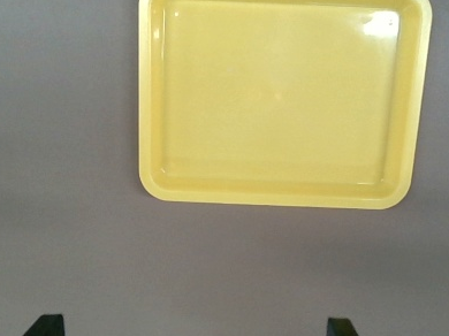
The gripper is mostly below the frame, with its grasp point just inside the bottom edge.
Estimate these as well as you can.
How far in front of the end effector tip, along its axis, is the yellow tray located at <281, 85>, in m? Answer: It's 0.397 m.
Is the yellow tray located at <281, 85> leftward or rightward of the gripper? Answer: The yellow tray located at <281, 85>? right.
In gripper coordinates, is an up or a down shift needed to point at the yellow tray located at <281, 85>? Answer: Go up.
